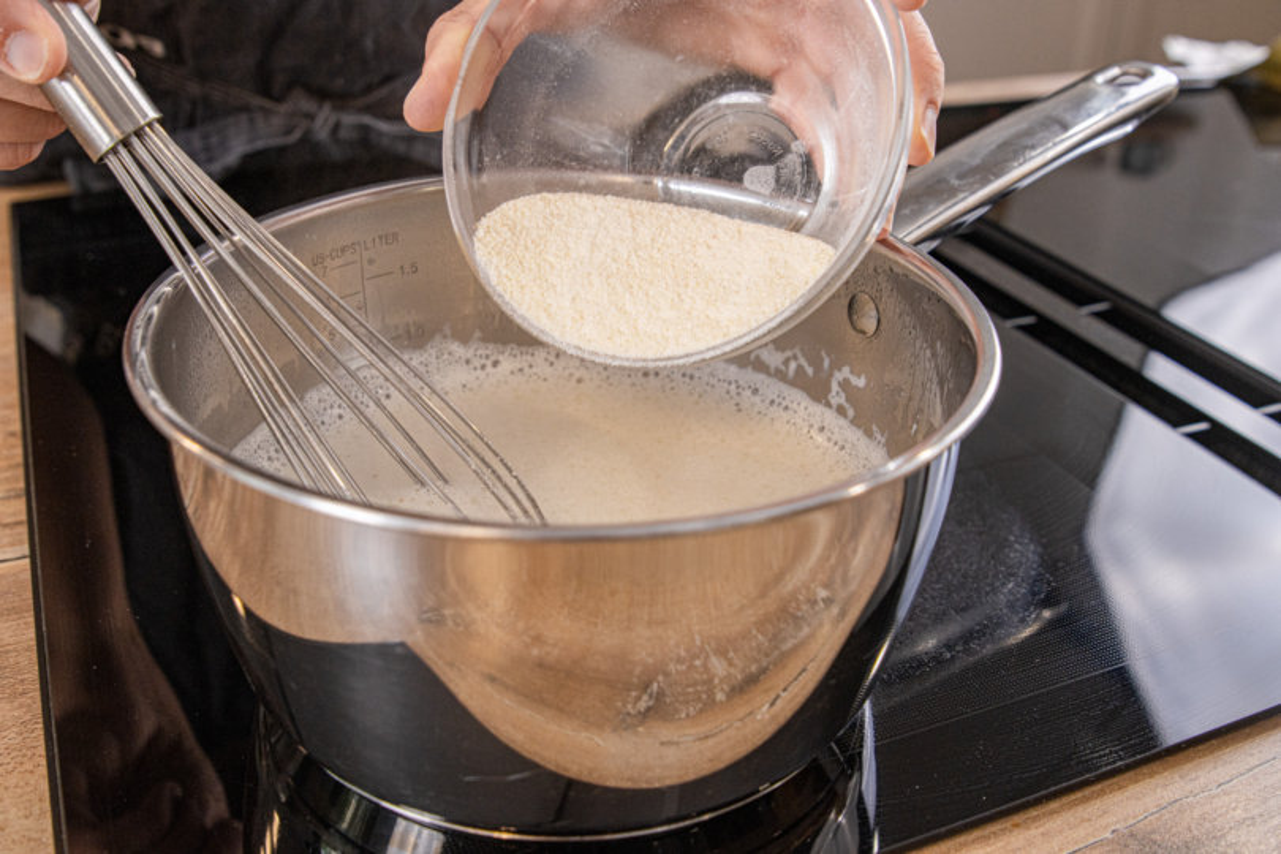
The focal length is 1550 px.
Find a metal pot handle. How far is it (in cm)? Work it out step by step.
Location: (1027, 147)
Edges: (894, 223), (1172, 71)
Span in the image = √((1172 - 894)² + (223 - 71)²) = 317 px
True span ≈ 9.7 cm
Distance = focal length × true span / span in the image = 1550 × 9.7 / 317 = 47.4 cm
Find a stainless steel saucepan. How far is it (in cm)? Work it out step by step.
Location: (600, 609)
Edges: (244, 665), (1169, 95)
Span in the image = √((1169 - 244)² + (665 - 95)²) = 1087 px
True span ≈ 23.9 cm
Distance = focal length × true span / span in the image = 1550 × 23.9 / 1087 = 34.1 cm
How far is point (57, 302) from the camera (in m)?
0.579
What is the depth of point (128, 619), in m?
0.430
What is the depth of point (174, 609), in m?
0.437
